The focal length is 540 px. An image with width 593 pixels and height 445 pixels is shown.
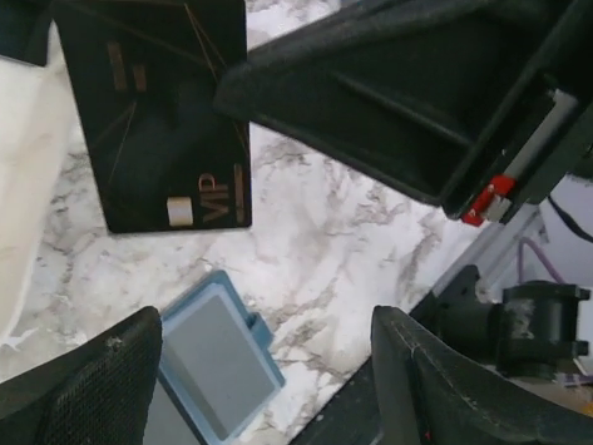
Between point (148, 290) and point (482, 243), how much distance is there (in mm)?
457

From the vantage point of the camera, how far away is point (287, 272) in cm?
43.0

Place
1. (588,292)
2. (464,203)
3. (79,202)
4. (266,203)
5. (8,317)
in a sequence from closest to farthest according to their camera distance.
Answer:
(464,203), (8,317), (79,202), (266,203), (588,292)

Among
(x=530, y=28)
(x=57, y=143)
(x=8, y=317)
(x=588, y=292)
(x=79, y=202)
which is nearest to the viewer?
(x=530, y=28)

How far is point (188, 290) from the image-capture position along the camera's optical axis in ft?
1.192

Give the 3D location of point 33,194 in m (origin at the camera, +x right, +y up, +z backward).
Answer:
(-0.120, 0.012, -0.247)

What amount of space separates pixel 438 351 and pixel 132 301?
264 millimetres

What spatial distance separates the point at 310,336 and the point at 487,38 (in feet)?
1.050

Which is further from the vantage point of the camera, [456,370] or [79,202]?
[79,202]

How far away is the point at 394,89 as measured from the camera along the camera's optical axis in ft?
0.548

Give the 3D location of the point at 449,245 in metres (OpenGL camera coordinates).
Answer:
(0.172, -0.026, -0.612)

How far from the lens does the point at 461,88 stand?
16.7 centimetres

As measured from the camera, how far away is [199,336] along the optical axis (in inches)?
13.69

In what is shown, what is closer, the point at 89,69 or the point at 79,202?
the point at 89,69

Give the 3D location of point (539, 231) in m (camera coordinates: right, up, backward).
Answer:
(0.352, -0.013, -0.785)

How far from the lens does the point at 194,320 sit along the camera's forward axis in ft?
1.138

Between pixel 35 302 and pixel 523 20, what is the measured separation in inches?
10.57

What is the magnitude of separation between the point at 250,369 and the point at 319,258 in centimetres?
12.3

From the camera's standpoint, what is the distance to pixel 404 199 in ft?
1.828

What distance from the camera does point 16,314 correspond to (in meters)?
0.211

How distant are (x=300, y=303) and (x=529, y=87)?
0.305m

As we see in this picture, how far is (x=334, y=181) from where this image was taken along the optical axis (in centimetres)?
48.4

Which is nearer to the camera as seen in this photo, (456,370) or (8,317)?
(456,370)
